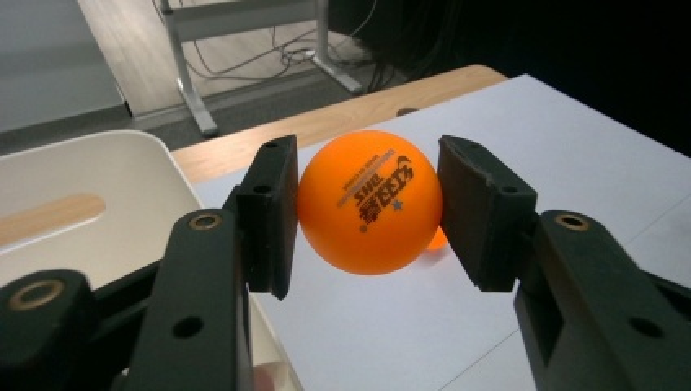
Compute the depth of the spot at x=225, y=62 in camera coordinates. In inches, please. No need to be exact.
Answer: It's 82 inches away.
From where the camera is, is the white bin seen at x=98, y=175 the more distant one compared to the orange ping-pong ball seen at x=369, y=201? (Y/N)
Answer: Y.
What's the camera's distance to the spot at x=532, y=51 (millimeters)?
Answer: About 1293 millimeters from the camera.
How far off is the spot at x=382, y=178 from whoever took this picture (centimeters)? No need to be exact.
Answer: 10 centimeters, roughly.
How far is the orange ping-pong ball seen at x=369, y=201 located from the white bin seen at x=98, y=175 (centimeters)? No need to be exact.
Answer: Close to 20 centimeters.
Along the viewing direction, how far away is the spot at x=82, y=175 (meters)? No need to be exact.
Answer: Around 0.22 meters.
